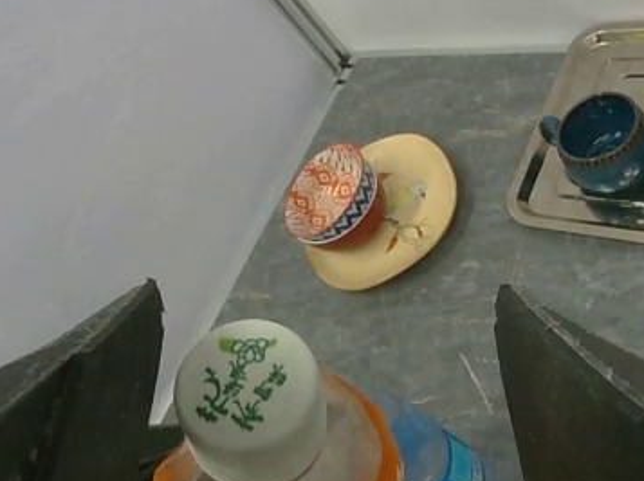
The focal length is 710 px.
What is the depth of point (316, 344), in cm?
77.6
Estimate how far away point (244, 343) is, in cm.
14.7
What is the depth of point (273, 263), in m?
0.888
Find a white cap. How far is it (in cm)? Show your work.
Location: (251, 390)
Edges: (187, 434), (320, 375)
Span in the image = sqrt((320 - 187)**2 + (434 - 375)**2) = 145 px
Physical span ~ 2.9 cm
Depth = focal length * physical span / span in the image = 710 * 2.9 / 145 = 14.2 cm
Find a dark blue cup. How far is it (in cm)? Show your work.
Location: (603, 139)
Edges: (583, 102), (625, 187)
Span in the image = sqrt((625 - 583)**2 + (187 - 102)**2) = 95 px
Physical span ~ 9.0 cm
Depth = focal length * physical span / span in the image = 710 * 9.0 / 95 = 67.3 cm
